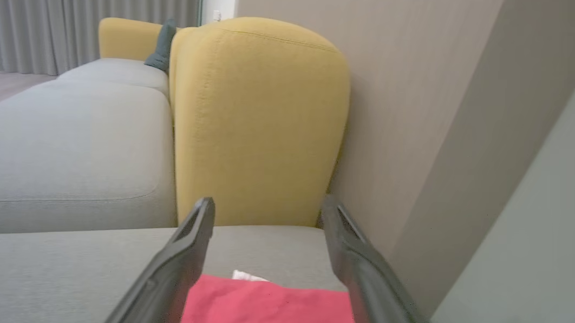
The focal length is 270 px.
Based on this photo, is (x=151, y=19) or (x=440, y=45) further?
(x=151, y=19)

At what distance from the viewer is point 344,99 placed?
1.655ft

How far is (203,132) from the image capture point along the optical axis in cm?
44.0

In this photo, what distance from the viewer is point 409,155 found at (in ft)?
1.431

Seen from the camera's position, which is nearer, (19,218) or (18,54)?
(19,218)

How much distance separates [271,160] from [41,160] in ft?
1.513

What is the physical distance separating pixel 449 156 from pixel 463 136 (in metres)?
0.033

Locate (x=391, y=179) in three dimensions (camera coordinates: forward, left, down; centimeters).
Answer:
(46.4, -17.4, 3.1)

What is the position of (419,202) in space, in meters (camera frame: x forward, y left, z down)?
(0.428, -0.205, 0.065)

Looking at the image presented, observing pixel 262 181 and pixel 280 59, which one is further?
pixel 262 181

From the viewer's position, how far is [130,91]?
1147 millimetres

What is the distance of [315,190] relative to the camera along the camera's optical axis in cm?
55.9

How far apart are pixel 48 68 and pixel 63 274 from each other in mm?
3661

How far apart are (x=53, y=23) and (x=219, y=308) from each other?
379.0 centimetres

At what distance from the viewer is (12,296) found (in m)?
0.214

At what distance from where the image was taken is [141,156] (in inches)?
24.44

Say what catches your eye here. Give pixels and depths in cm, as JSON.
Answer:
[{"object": "beige wall", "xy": [404, 76], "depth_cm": 45.5}, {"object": "padded yellow backrest", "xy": [259, 124], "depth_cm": 45.3}, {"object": "dark green cushion", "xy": [163, 45], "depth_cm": 205.9}]

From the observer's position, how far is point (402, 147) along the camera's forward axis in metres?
0.448
